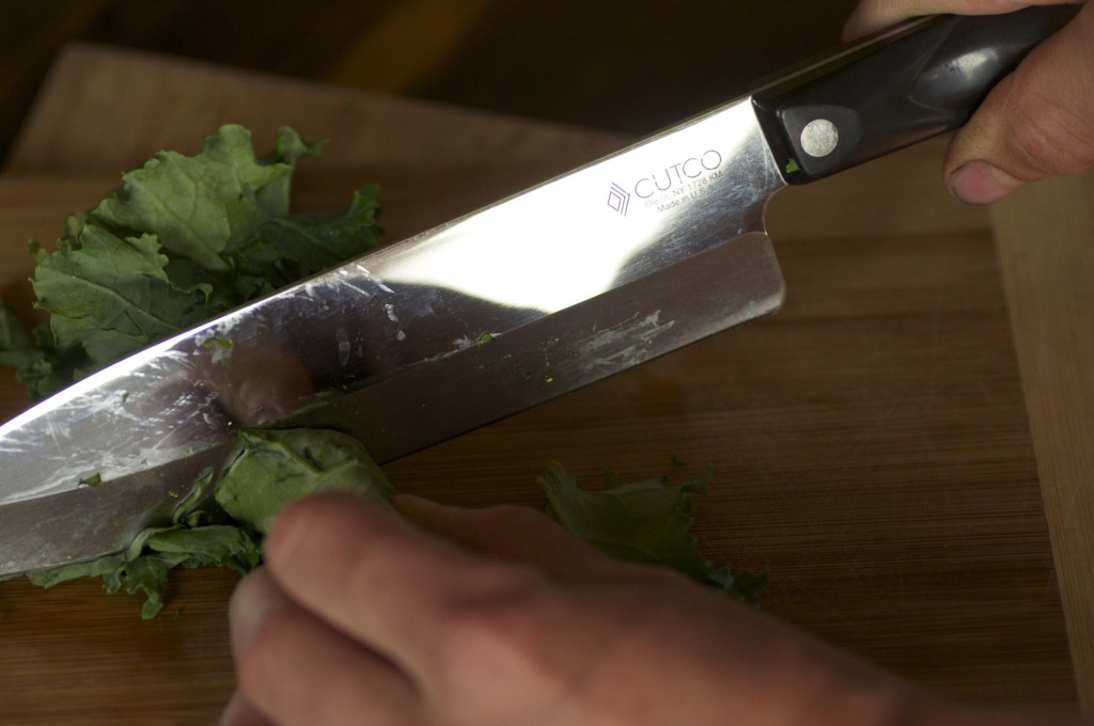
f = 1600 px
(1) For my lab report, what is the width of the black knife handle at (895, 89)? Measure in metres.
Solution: 0.025 m
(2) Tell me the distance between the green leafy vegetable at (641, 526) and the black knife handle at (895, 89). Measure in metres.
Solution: 0.111 m
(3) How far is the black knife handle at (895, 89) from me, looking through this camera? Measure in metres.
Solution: 0.350 m
